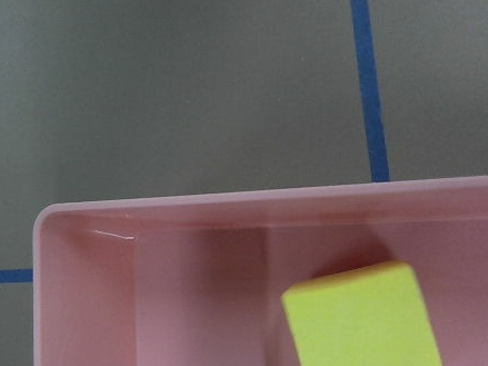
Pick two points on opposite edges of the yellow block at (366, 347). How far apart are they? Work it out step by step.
Actual size ≈ 6.1 cm
Opposite edges: (302, 365), (432, 330)
Apparent size = √((432 − 302)² + (365 − 330)²) = 135 px
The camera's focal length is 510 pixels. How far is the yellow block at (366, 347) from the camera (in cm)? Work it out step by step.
Distance from the camera = focal length × actual size ÷ apparent size = 510 × 6.1 ÷ 135 = 23.0 cm
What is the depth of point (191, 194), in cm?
34.6
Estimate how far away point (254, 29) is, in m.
0.339
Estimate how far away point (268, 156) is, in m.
0.329
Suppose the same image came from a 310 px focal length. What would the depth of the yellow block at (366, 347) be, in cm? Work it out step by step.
Distance from the camera = focal length × actual size ÷ apparent size = 310 × 6.1 ÷ 135 = 14.0 cm
